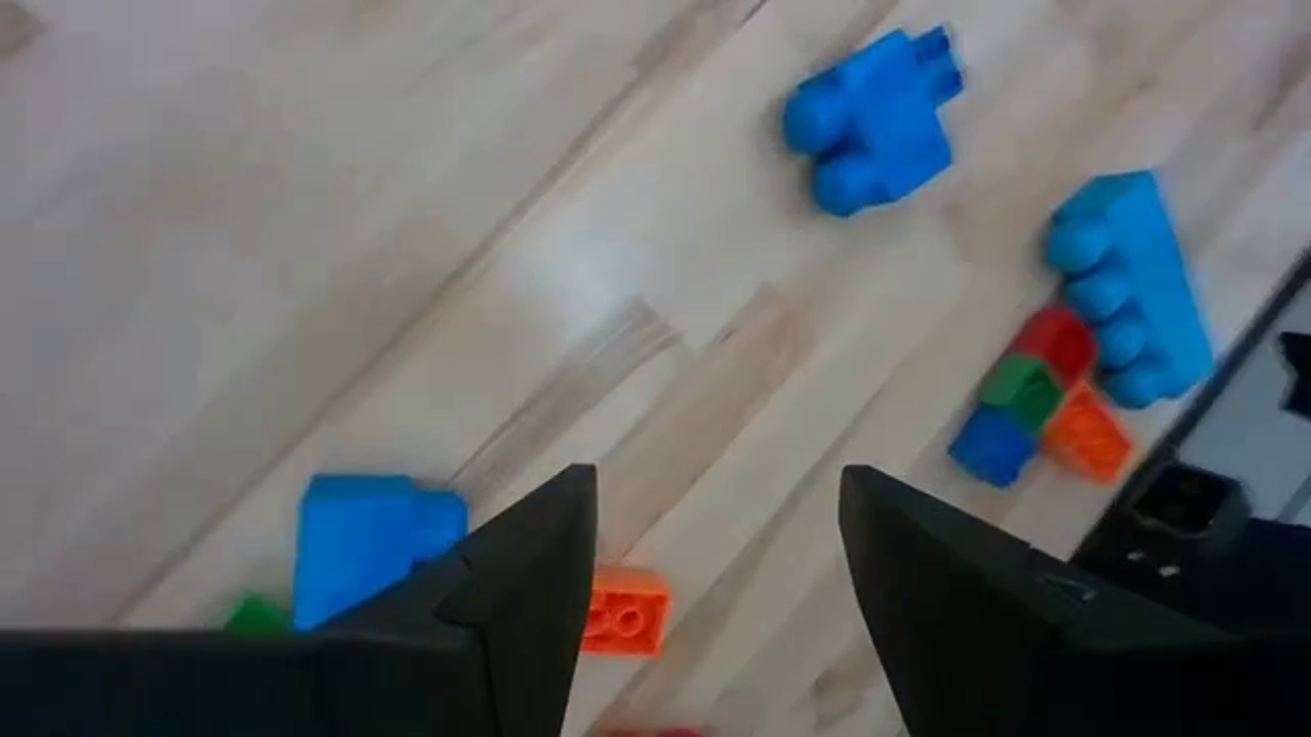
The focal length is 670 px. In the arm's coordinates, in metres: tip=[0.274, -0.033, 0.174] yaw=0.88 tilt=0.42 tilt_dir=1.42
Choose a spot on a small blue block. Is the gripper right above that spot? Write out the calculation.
Small blue block: at (994, 447)
Where the gripper would land: (531, 364)
Offset right in the image: about 0.237 m
Offset up in the image: about -0.052 m
Image right, in the arm's axes = (cos(yaw), sin(yaw)) = (cos(0.88), sin(0.88)) = (0.637, 0.771)
Image up, in the arm's axes = (-sin(yaw), cos(yaw)) = (-0.771, 0.637)
Move = offset right * image right + offset up * image up = 0.237 * (0.637, 0.771) + (-0.052) * (-0.771, 0.637) = (0.191, 0.150) m
Target = tip + move = (0.274, -0.033) + (0.191, 0.150) = (0.465, 0.117) m
Length of the move = sqrt(0.191^2 + 0.150^2) = 0.243 m
Lined up (within 0.02 m)? 0.243 >= 0.02, so no
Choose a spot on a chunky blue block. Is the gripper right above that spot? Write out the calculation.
Chunky blue block: at (1113, 244)
Where the gripper would land: (531, 364)
Offset right in the image: about 0.295 m
Offset up in the image: about 0.053 m
Image right, in the arm's axes = (cos(yaw), sin(yaw)) = (cos(0.88), sin(0.88)) = (0.637, 0.771)
Image up, in the arm's axes = (-sin(yaw), cos(yaw)) = (-0.771, 0.637)
Move = offset right * image right + offset up * image up = 0.295 * (0.637, 0.771) + 0.053 * (-0.771, 0.637) = (0.147, 0.261) m
Target = tip + move = (0.274, -0.033) + (0.147, 0.261) = (0.421, 0.228) m
Length of the move = sqrt(0.147^2 + 0.261^2) = 0.300 m
Lined up (within 0.02 m)? 0.300 >= 0.02, so no
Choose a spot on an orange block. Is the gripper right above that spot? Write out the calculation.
Orange block: at (629, 590)
Where the gripper would land: (531, 364)
Offset right in the image: about 0.035 m
Offset up in the image: about -0.098 m
Image right, in the arm's axes = (cos(yaw), sin(yaw)) = (cos(0.88), sin(0.88)) = (0.637, 0.771)
Image up, in the arm's axes = (-sin(yaw), cos(yaw)) = (-0.771, 0.637)
Move = offset right * image right + offset up * image up = 0.035 * (0.637, 0.771) + (-0.098) * (-0.771, 0.637) = (0.098, -0.035) m
Target = tip + move = (0.274, -0.033) + (0.098, -0.035) = (0.372, -0.068) m
Length of the move = sqrt(0.098^2 + (-0.035)^2) = 0.104 m
Lined up (within 0.02 m)? 0.104 >= 0.02, so no
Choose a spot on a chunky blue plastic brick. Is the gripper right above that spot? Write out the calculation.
Chunky blue plastic brick: at (863, 121)
Where the gripper would land: (531, 364)
Offset right in the image: about 0.136 m
Offset up in the image: about 0.101 m
Image right, in the arm's axes = (cos(yaw), sin(yaw)) = (cos(0.88), sin(0.88)) = (0.637, 0.771)
Image up, in the arm's axes = (-sin(yaw), cos(yaw)) = (-0.771, 0.637)
Move = offset right * image right + offset up * image up = 0.136 * (0.637, 0.771) + 0.101 * (-0.771, 0.637) = (0.009, 0.169) m
Target = tip + move = (0.274, -0.033) + (0.009, 0.169) = (0.283, 0.136) m
Length of the move = sqrt(0.009^2 + 0.169^2) = 0.169 m
Lined up (within 0.02 m)? 0.169 >= 0.02, so no
